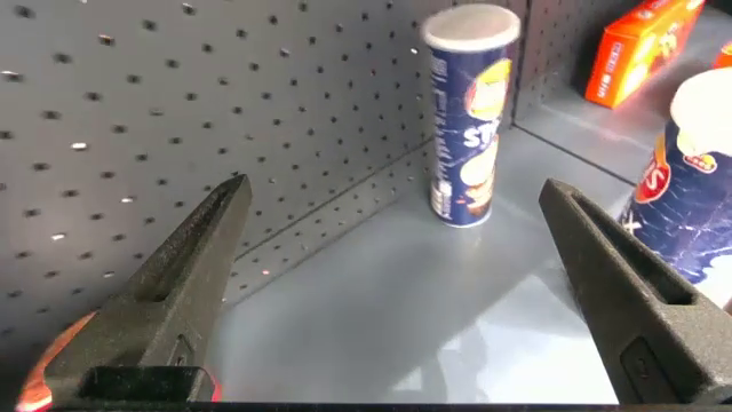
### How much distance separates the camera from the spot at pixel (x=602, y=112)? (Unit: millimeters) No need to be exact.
Looks like 509 millimeters.

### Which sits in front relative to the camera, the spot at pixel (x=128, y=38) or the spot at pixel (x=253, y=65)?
I'd say the spot at pixel (x=128, y=38).

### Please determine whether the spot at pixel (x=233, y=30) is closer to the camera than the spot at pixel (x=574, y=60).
yes

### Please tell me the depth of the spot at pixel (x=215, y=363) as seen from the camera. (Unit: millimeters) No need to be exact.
I'd say 347 millimeters.

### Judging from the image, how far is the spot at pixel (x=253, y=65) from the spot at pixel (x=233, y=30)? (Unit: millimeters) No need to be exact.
Straight line: 27 millimeters.

